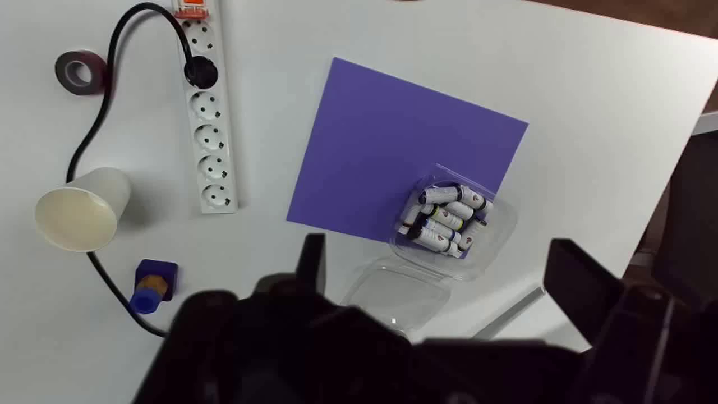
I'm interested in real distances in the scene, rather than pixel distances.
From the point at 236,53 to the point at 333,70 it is 12.9 centimetres.
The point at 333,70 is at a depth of 56.7 centimetres.
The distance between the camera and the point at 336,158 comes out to 62.2 centimetres.
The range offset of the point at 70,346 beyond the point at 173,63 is 15.0 centimetres.
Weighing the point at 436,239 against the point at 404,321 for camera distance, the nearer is the point at 436,239.
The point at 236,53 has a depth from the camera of 53.7 centimetres.
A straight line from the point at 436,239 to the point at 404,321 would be 20.6 centimetres long.
